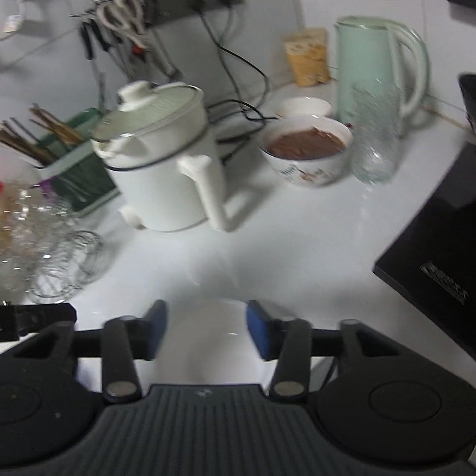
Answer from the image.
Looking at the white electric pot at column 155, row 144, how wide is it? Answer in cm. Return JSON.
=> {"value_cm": 15.7}
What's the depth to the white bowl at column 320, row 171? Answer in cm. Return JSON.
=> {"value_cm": 37.4}
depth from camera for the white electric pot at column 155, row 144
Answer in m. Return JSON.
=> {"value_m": 0.335}
